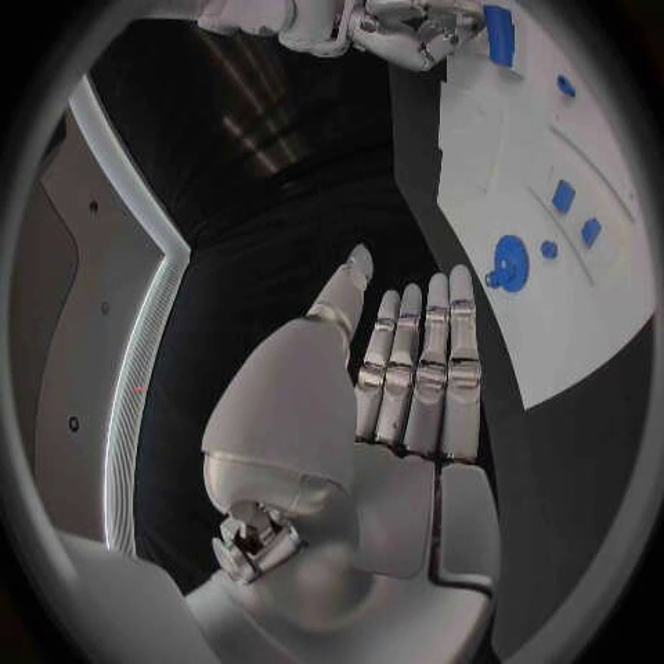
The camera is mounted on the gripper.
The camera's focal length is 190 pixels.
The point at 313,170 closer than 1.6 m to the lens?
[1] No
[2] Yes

[2] Yes

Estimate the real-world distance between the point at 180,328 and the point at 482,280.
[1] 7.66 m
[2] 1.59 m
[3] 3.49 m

[2] 1.59 m

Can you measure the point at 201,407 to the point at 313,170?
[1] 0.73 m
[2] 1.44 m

[2] 1.44 m

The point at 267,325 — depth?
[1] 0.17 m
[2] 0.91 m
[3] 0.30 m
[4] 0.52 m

[2] 0.91 m

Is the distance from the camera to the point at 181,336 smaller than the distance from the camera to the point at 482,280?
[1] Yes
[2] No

[2] No

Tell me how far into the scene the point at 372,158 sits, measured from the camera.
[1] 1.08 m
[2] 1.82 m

[1] 1.08 m

